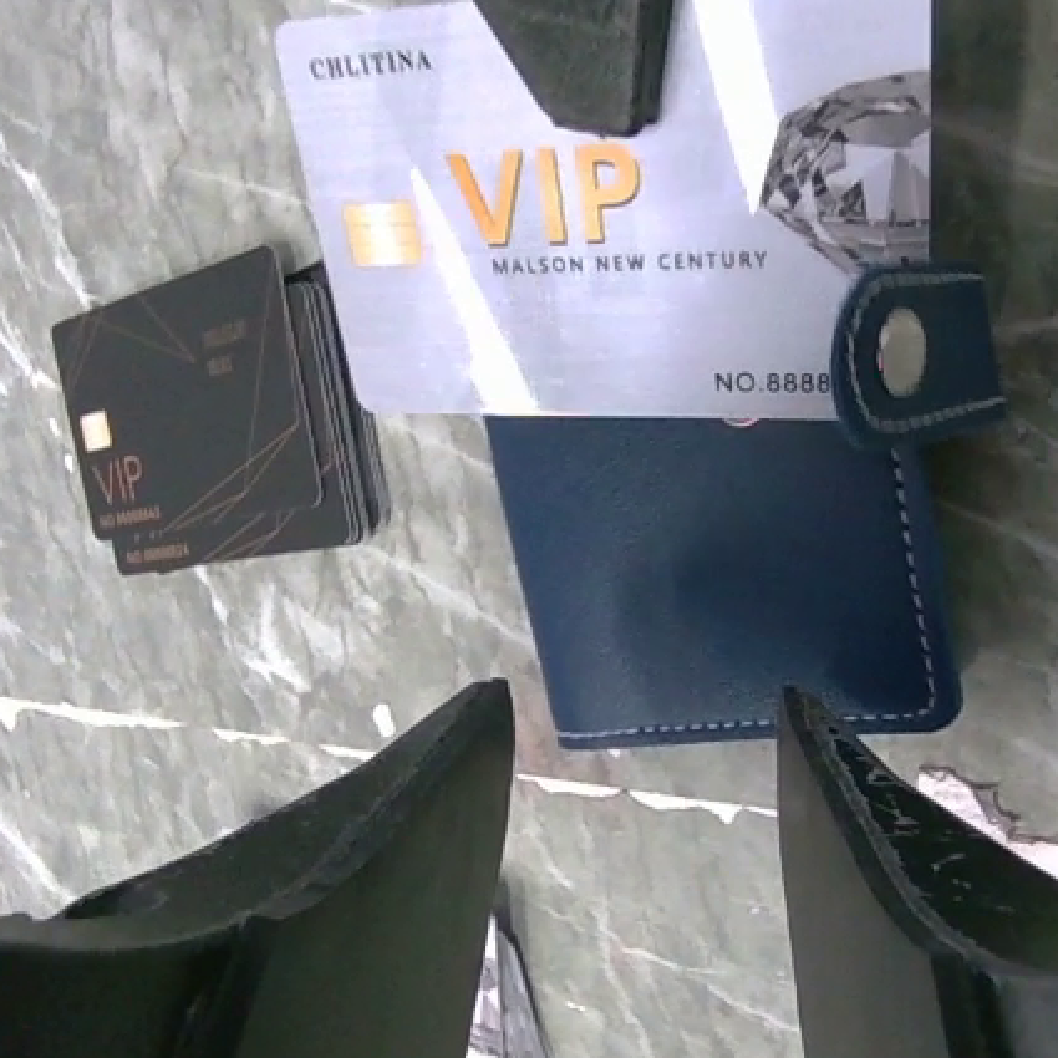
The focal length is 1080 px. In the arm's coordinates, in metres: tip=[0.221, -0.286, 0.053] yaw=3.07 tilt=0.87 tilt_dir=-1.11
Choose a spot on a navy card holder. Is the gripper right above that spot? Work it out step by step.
Navy card holder: pixel (730, 563)
Going straight down, the gripper lands at: (717, 678)
Gap right in the image ≈ 0.004 m
Gap up in the image ≈ 0.019 m
Image right, in the arm's axes = (cos(yaw), sin(yaw)) = (cos(3.07), sin(3.07)) = (-0.997, 0.072)
Image up, in the arm's axes = (-sin(yaw), cos(yaw)) = (-0.072, -0.997)
Move = gap right × image right + gap up × image up = 0.004 × (-0.997, 0.072) + 0.019 × (-0.072, -0.997) = (-0.005, -0.019) m
New position = tip + move = (0.221, -0.286) + (-0.005, -0.019) = (0.216, -0.305) m
Distance to move = √((-0.005)² + (-0.019)²) = 0.01965 m
Lined up (within 0.02 m)? 0.01965 < 0.02, so yes
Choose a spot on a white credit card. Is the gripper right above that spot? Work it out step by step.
White credit card: pixel (576, 277)
Going straight down, the gripper lands at: (717, 678)
Gap right in the image ≈ -0.008 m
Gap up in the image ≈ 0.059 m
Image right, in the arm's axes = (cos(yaw), sin(yaw)) = (cos(3.07), sin(3.07)) = (-0.997, 0.072)
Image up, in the arm's axes = (-sin(yaw), cos(yaw)) = (-0.072, -0.997)
Move = gap right × image right + gap up × image up = -0.008 × (-0.997, 0.072) + 0.059 × (-0.072, -0.997) = (0.004, -0.059) m
New position = tip + move = (0.221, -0.286) + (0.004, -0.059) = (0.225, -0.345) m
Distance to move = √(0.004² + (-0.059)²) = 0.059 m
Lined up (within 0.02 m)? 0.059 ≥ 0.02, so no
